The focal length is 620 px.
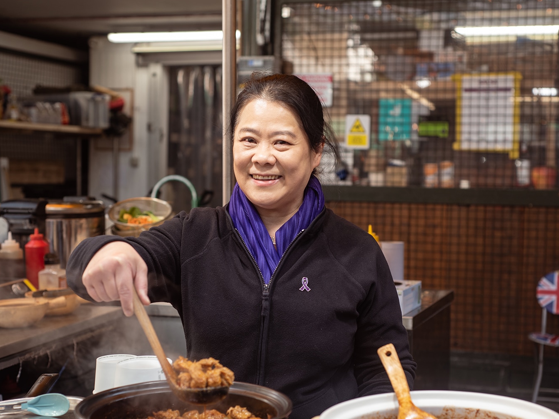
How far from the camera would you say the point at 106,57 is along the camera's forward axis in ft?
25.3

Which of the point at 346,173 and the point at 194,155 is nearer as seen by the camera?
the point at 346,173

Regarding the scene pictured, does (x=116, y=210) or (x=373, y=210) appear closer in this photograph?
(x=116, y=210)

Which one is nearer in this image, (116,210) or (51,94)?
(116,210)

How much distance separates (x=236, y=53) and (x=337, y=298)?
90 centimetres

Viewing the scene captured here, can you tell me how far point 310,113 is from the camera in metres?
1.64

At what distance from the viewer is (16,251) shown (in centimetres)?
293

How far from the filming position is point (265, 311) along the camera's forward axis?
154 centimetres

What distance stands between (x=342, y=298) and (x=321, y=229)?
212 mm

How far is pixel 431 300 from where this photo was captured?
2920mm

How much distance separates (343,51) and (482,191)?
1187 millimetres

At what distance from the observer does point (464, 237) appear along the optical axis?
173 inches

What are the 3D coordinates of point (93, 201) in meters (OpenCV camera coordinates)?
(-1.01, -0.04, 3.33)

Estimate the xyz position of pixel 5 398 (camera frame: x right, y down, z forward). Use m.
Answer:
(-1.12, 0.77, 2.52)

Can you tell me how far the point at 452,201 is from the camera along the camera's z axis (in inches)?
141

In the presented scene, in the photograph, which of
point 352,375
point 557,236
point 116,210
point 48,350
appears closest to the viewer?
point 352,375

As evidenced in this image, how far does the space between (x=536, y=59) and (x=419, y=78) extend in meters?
0.67

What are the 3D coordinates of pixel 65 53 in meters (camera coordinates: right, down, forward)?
(-2.78, -2.03, 8.00)

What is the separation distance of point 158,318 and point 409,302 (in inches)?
44.5

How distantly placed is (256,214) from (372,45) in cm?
243

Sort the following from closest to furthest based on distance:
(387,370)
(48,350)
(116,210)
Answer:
1. (387,370)
2. (48,350)
3. (116,210)

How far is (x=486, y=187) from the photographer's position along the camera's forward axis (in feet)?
11.9

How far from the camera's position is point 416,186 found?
3.69 m
